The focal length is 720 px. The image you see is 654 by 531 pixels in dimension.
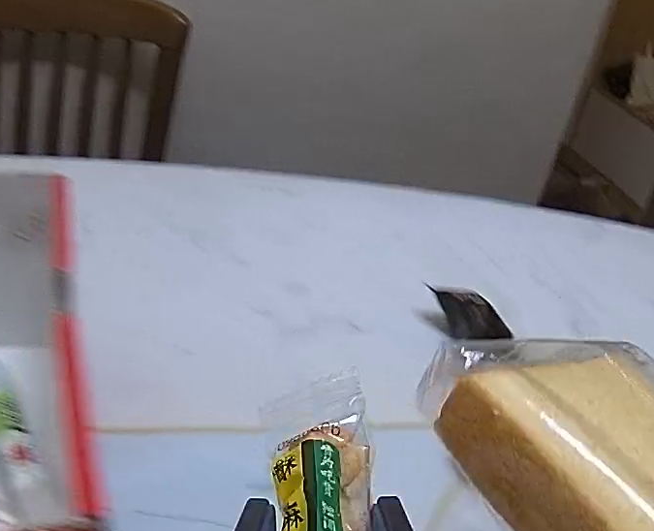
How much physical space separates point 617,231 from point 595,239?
58mm

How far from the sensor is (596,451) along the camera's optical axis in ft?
0.54

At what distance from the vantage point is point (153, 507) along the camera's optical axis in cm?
31.6

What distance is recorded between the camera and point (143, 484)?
1.070ft

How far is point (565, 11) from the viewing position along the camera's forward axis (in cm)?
135.6

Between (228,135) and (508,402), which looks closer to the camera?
(508,402)

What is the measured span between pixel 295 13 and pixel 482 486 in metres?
1.16

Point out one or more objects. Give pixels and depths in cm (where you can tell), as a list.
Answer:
- small clear snack packet (320, 503)
- bread (591, 464): 16.0 cm
- wooden chair (44, 77): 111.1 cm

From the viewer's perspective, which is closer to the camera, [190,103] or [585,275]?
[585,275]

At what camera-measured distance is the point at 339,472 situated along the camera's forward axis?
0.15m

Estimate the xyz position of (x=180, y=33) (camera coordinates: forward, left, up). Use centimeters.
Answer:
(106.6, 22.3, 36.1)

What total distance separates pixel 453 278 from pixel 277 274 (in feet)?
0.47

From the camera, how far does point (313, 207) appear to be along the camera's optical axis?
604mm

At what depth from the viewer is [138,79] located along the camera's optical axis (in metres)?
1.14

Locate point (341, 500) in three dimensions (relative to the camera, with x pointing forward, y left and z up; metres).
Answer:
(0.148, -0.003, -0.049)

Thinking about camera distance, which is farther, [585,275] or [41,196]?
[585,275]

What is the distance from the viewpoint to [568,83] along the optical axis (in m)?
1.46

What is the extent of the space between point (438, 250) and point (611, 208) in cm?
246.7
